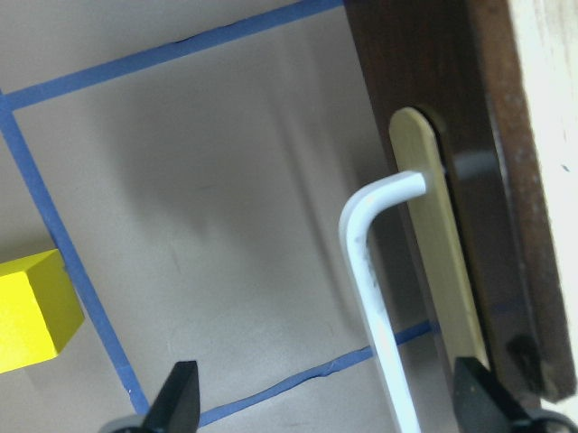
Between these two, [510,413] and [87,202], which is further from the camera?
[87,202]

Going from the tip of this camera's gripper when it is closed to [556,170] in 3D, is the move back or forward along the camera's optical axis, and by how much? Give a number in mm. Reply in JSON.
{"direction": "forward", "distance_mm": 29}

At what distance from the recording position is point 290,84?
27.4 centimetres

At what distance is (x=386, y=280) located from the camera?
1.011 ft

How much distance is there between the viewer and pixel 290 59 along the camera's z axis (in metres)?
0.271

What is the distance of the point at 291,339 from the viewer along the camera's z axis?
0.302m

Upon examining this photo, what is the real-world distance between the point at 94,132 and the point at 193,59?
76 millimetres

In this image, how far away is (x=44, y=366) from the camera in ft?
0.901

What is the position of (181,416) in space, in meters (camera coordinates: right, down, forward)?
(-0.032, 0.059, 0.123)

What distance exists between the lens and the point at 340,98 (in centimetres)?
28.1

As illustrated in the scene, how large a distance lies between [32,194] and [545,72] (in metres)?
0.281

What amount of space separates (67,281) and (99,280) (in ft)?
0.062

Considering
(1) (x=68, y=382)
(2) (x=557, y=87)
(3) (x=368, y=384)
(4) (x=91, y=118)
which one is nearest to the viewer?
(2) (x=557, y=87)

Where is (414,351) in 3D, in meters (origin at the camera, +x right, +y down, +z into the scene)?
(0.094, 0.102, 0.322)

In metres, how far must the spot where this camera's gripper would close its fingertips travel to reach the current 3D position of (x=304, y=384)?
0.163

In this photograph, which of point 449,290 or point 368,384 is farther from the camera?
point 368,384

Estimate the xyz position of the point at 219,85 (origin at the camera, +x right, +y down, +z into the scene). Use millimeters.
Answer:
(-46, -85, 266)

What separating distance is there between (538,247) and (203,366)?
246 mm

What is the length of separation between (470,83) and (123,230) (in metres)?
0.230

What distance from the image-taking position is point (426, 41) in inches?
4.62

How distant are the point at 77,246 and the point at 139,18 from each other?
14.6 centimetres

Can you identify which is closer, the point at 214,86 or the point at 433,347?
the point at 214,86

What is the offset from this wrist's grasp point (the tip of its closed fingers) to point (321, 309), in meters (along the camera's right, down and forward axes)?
(0.010, 0.009, 0.142)

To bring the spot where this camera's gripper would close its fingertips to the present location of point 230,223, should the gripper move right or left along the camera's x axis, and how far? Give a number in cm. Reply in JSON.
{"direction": "left", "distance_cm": 5.3}

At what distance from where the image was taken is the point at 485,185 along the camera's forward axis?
0.109 metres

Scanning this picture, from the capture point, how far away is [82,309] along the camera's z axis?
0.895ft

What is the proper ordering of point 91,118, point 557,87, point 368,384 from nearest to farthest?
point 557,87 < point 91,118 < point 368,384
